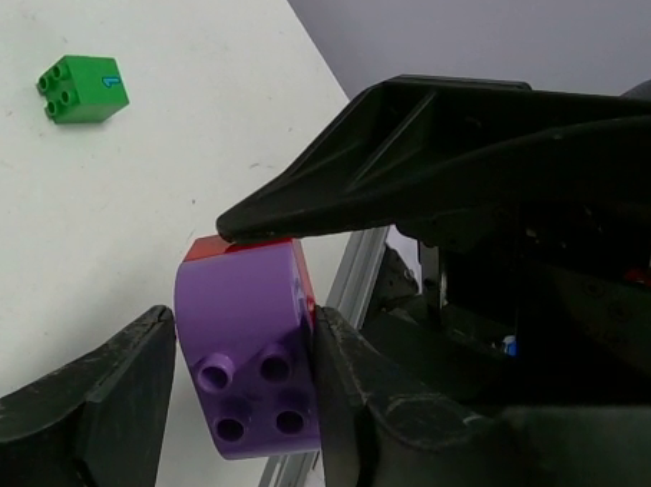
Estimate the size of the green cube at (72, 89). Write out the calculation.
True size ≈ 5.4 cm
Edge pixels: (37, 89), (125, 89)
Size in the image = 125 − 37 = 88 px
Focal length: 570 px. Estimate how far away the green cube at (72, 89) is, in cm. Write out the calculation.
Distance = focal length × true size / size in the image = 570 × 5.4 / 88 = 35.0 cm
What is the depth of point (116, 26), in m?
0.420
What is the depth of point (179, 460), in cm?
36.6
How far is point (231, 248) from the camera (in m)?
0.156
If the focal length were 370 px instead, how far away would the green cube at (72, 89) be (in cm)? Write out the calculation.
Distance = focal length × true size / size in the image = 370 × 5.4 / 88 = 22.7 cm
